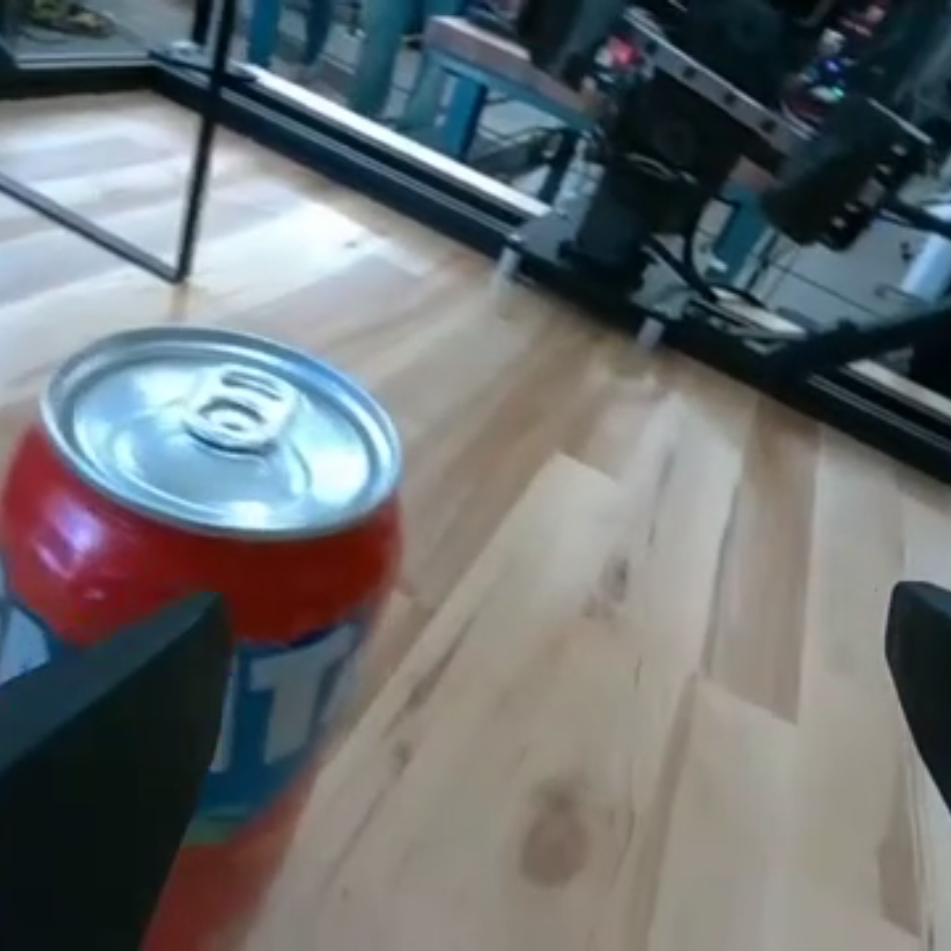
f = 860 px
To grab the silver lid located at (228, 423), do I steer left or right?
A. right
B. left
B
